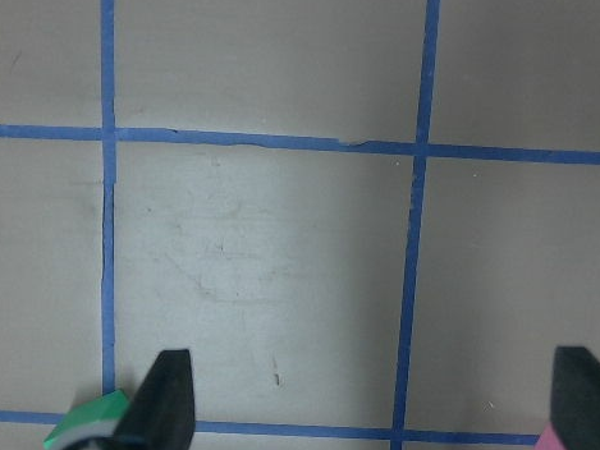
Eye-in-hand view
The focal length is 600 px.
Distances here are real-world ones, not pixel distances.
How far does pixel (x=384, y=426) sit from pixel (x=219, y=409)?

136 mm

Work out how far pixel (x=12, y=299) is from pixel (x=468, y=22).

411 mm

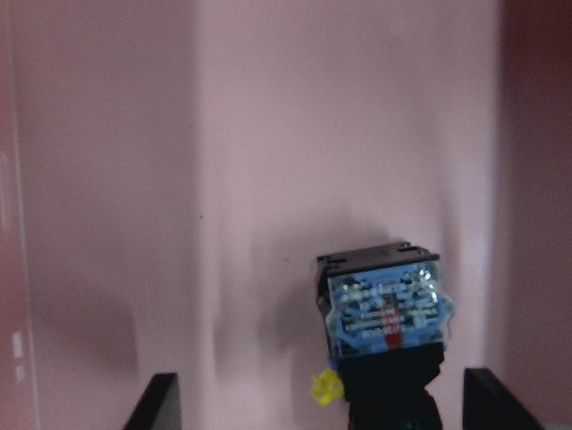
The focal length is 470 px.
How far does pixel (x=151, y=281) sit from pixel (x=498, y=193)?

120 mm

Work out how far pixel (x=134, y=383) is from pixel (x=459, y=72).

149 mm

